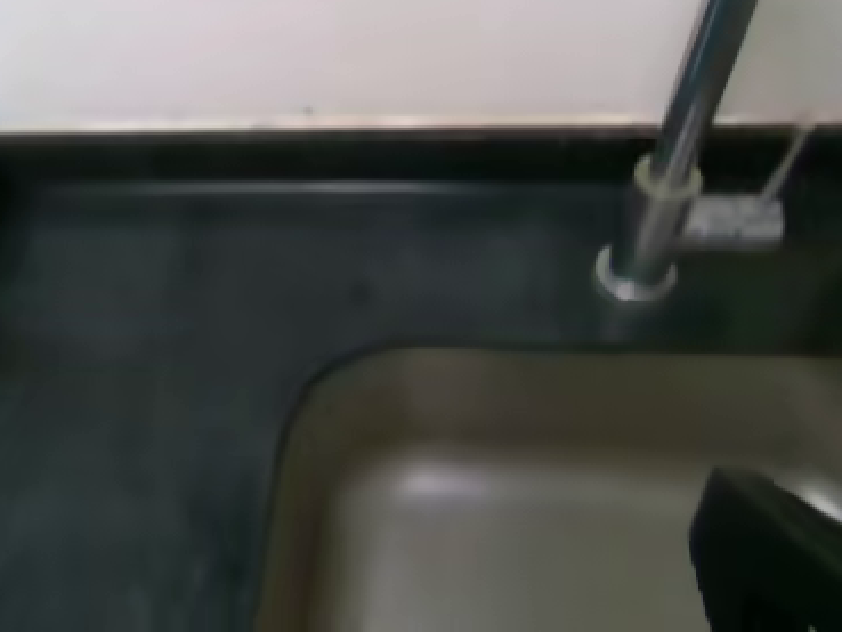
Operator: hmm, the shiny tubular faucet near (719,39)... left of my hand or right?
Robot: right
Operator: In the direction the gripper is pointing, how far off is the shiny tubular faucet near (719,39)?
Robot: ~27.6 centimetres
